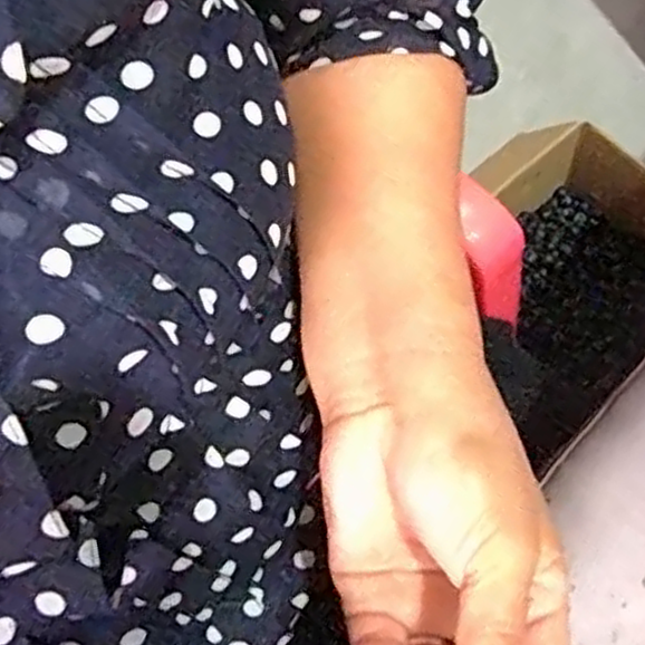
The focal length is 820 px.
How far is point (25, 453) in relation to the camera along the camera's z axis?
210mm

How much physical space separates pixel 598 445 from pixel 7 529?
21.7 cm

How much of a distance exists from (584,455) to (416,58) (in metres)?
0.171

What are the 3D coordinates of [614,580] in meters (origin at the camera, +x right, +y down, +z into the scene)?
(0.110, 0.097, 0.304)

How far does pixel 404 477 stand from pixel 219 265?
0.086m

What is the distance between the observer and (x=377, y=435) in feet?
0.859

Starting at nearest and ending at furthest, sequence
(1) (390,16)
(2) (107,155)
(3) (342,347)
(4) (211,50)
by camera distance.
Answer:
(2) (107,155)
(4) (211,50)
(3) (342,347)
(1) (390,16)

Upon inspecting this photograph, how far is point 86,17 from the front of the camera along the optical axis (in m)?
0.186

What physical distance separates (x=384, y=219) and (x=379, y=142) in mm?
32

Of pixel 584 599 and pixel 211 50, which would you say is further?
pixel 584 599

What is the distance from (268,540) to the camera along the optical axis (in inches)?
12.73

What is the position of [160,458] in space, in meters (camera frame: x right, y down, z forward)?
(-0.053, 0.044, 0.284)

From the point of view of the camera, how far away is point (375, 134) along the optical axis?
11.87 inches

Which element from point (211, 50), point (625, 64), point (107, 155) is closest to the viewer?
point (107, 155)

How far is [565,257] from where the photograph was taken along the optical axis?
32.00 inches

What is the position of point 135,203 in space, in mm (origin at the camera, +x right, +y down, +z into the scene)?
(-48, -32, 219)

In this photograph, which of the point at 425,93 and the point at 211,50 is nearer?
the point at 211,50

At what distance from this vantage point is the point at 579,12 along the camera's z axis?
1.056 meters

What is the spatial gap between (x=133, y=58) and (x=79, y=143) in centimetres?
2.6

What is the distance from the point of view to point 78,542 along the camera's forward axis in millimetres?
249

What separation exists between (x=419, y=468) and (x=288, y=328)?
8.6 centimetres

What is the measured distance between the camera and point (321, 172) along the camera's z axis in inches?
11.81

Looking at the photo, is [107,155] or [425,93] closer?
[107,155]
